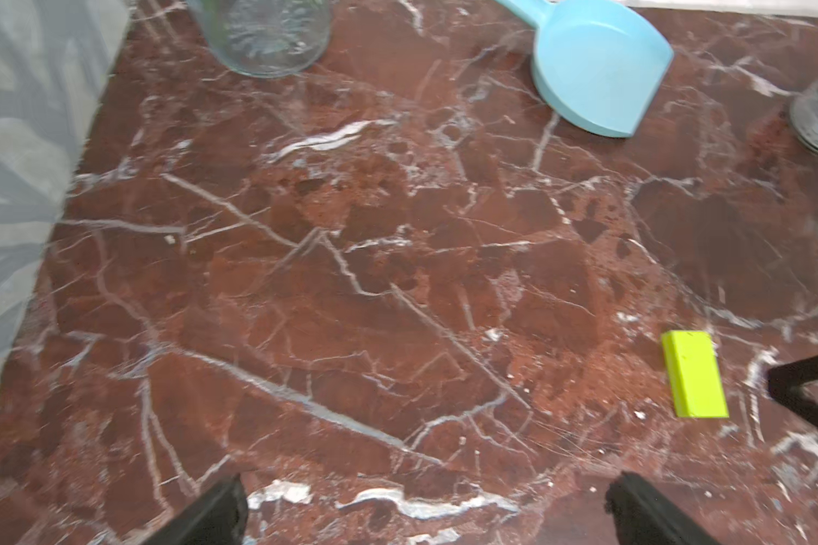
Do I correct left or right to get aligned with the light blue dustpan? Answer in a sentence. To reach the light blue dustpan, the hand has to go right.
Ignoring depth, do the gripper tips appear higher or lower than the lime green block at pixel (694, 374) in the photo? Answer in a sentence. In the photo, the gripper tips appear lower than the lime green block at pixel (694, 374).
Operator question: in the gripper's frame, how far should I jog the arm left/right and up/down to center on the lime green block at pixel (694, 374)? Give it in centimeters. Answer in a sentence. The in-plane displacement from the gripper axis to the lime green block at pixel (694, 374) amounts to 20.0 cm right and 9.2 cm down.
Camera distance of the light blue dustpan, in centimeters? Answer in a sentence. The light blue dustpan lies at roughly 38.7 cm from the camera.
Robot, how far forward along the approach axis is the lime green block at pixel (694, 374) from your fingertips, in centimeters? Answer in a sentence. Only counting the approach direction, the lime green block at pixel (694, 374) is forward of the fingertip plane by 15.5 cm.
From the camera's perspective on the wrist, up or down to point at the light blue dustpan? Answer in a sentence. To be aimed dead at the light blue dustpan, I should move in my camera view up.
